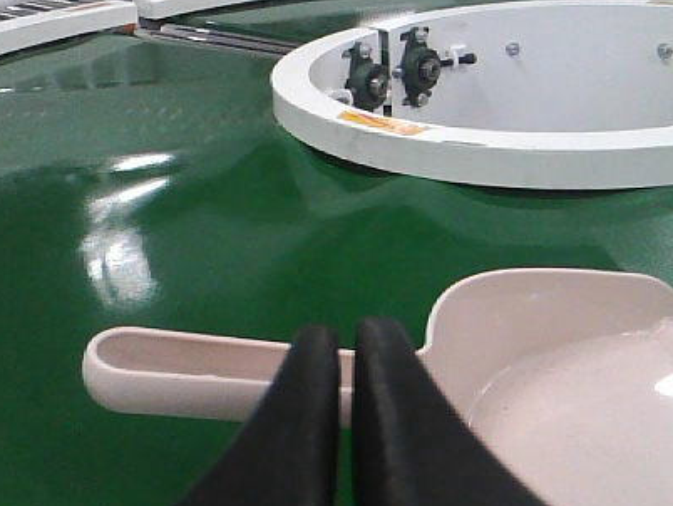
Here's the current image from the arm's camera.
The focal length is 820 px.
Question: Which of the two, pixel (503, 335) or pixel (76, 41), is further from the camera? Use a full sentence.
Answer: For pixel (503, 335) versus pixel (76, 41), the deeper object is pixel (76, 41).

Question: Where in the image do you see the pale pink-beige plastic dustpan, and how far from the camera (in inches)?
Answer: (633, 424), 15 inches

